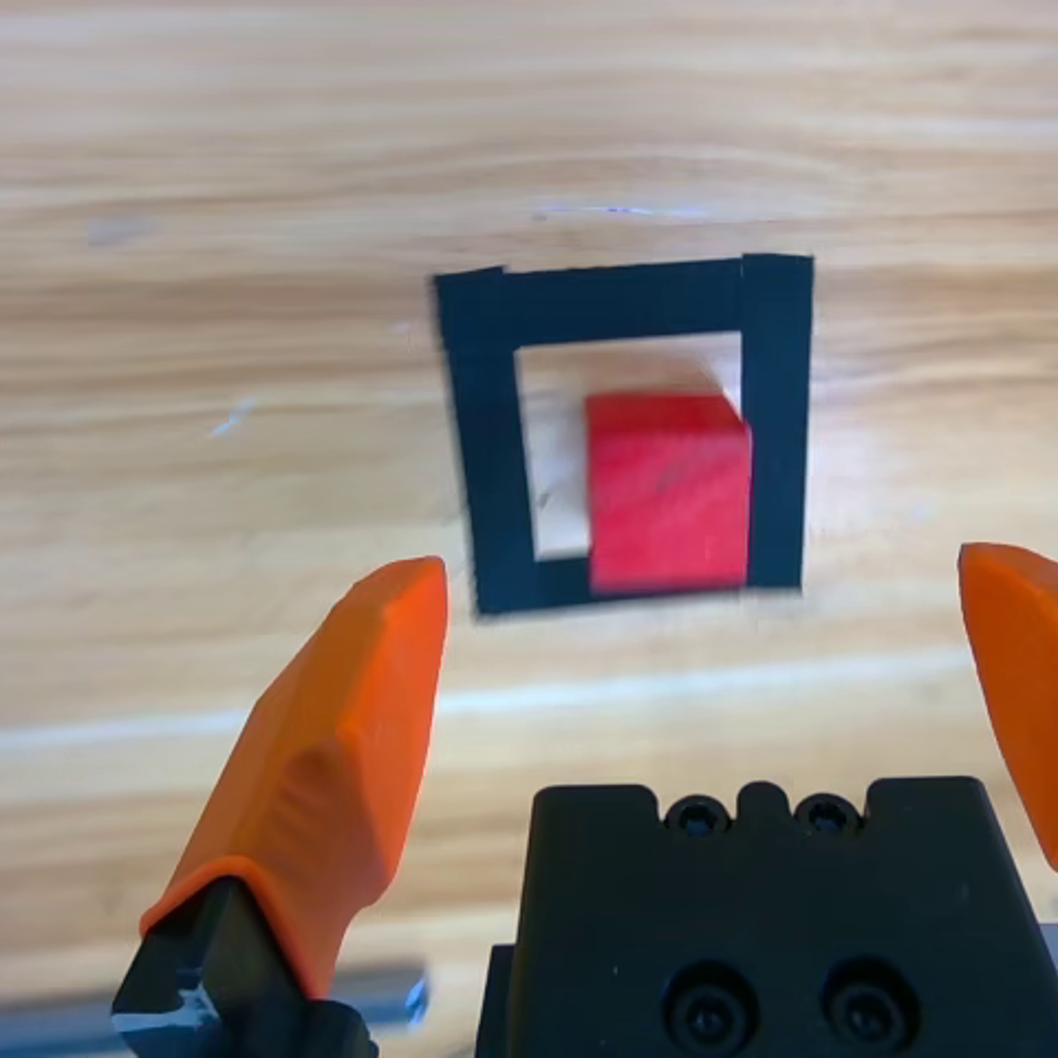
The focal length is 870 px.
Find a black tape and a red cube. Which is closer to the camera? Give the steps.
Black tape: pixel (757, 296), depth ≈ 23.8 cm
Red cube: pixel (668, 452), depth ≈ 21.1 cm
Compare the depths: 21.1 < 23.8
Answer: red cube
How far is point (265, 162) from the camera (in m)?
0.21
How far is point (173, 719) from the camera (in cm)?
27.2
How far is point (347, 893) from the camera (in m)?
0.10
